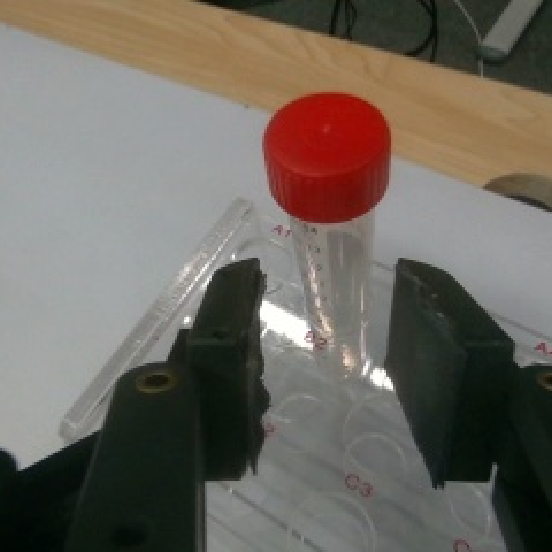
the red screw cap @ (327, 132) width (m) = 0.020
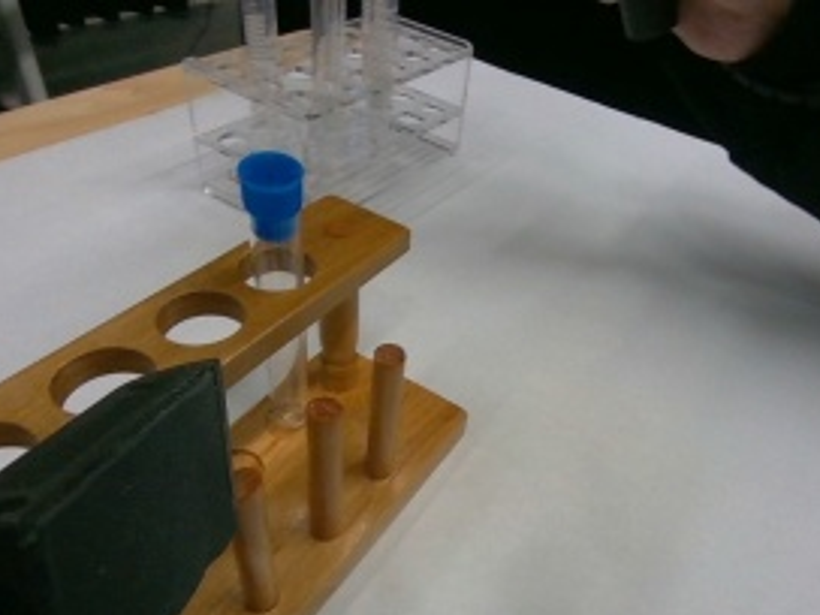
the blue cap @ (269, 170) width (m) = 0.015
